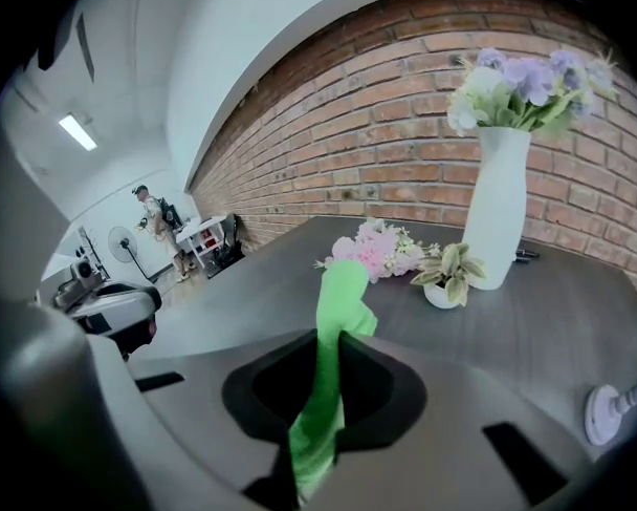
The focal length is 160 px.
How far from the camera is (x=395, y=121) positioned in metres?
0.318

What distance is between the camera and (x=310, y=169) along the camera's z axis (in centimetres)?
59.7

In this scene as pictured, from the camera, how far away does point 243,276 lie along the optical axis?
40.1cm

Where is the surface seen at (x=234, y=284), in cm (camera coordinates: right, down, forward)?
(-21.7, 7.5, 37.8)

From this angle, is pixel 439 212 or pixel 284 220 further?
pixel 284 220

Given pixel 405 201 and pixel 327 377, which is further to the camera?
pixel 405 201

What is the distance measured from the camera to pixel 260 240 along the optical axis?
4.331ft

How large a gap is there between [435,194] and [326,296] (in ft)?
1.454

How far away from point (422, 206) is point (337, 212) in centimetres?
32.1

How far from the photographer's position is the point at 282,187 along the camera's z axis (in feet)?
2.528

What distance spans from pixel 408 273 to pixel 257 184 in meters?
0.977

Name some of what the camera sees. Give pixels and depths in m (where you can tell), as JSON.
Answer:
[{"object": "cloth", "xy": [330, 384], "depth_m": 0.096}, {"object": "vase", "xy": [498, 206]}]

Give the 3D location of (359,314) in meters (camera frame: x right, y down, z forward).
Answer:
(0.030, 0.044, 0.110)

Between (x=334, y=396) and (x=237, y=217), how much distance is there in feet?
5.402

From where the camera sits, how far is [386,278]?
273 mm

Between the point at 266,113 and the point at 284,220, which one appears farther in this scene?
the point at 284,220

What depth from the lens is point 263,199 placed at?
958mm

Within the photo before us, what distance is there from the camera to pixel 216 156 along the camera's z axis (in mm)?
1142
